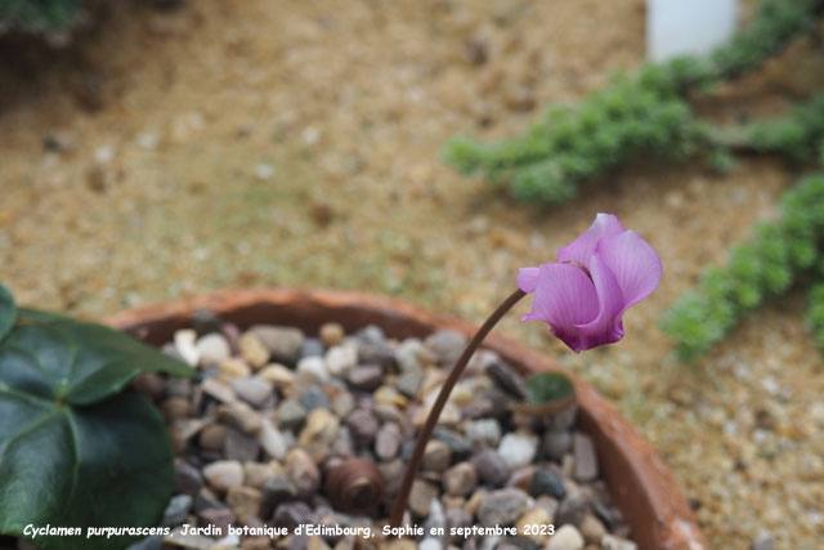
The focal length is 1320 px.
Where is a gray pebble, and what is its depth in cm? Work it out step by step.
Pixel: (502, 506)
Edges: (478, 518), (528, 496)
Apparent span = sqrt((528 - 478)**2 + (518 - 496)**2) = 55 px
True span ~ 1.3 cm
Depth = focal length * true span / apparent span = 1320 * 1.3 / 55 = 31.2 cm
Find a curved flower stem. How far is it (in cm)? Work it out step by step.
Pixel: (440, 405)
Edges: (389, 523), (515, 291)
Apparent span = sqrt((515 - 389)**2 + (523 - 291)**2) = 264 px
True span ~ 5.6 cm
Depth = focal length * true span / apparent span = 1320 * 5.6 / 264 = 28.0 cm
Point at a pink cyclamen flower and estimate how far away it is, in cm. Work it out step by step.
Pixel: (592, 284)
Edges: (546, 322), (645, 241)
Apparent span = sqrt((645 - 546)**2 + (322 - 241)**2) = 128 px
True span ~ 2.4 cm
Depth = focal length * true span / apparent span = 1320 * 2.4 / 128 = 24.8 cm
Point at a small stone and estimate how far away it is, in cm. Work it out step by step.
Pixel: (280, 341)
Edges: (251, 327), (299, 353)
Apparent span = sqrt((299 - 251)**2 + (353 - 327)**2) = 55 px
True span ~ 1.5 cm
Depth = focal length * true span / apparent span = 1320 * 1.5 / 55 = 36.0 cm
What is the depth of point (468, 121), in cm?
47.6
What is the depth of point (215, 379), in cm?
33.9
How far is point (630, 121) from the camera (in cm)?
42.3
